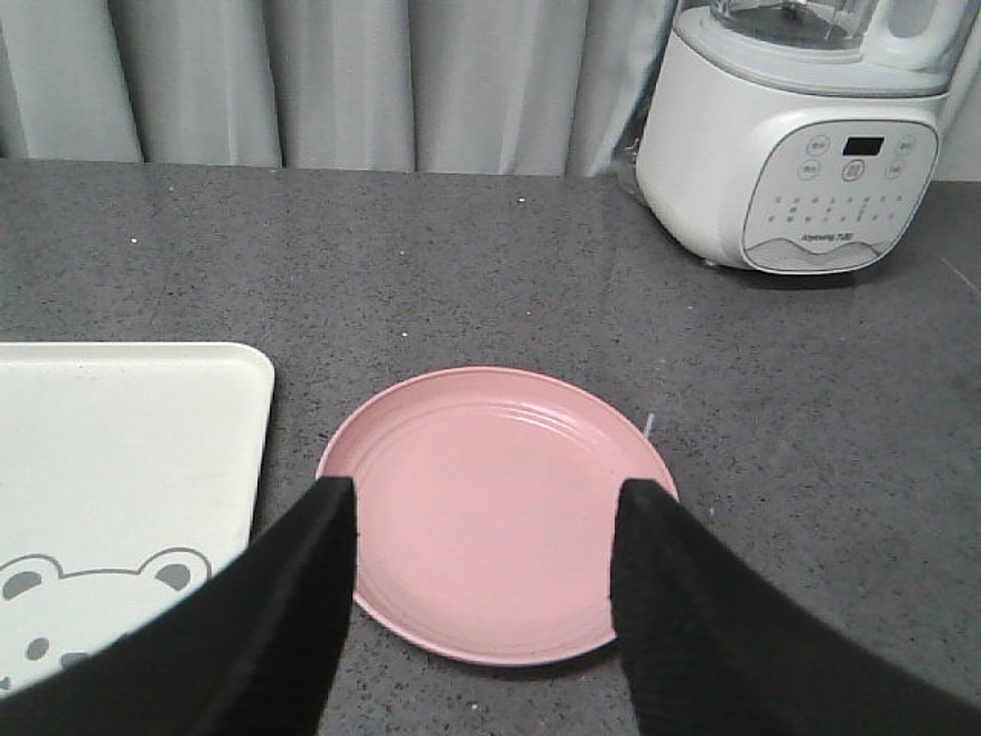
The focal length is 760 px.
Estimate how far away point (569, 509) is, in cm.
43.1
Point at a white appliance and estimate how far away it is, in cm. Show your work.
Position in the image: (788, 152)
Edges: (657, 81), (937, 155)
Apparent size = sqrt((937 - 657)^2 + (155 - 81)^2) = 290 px
Real size ≈ 22.8 cm
Distance from the camera = focal length * real size / apparent size = 760 * 22.8 / 290 = 59.8 cm
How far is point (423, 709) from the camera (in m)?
0.344
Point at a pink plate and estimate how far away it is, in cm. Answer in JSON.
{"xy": [488, 471], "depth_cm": 44.8}
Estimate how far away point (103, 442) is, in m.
0.444
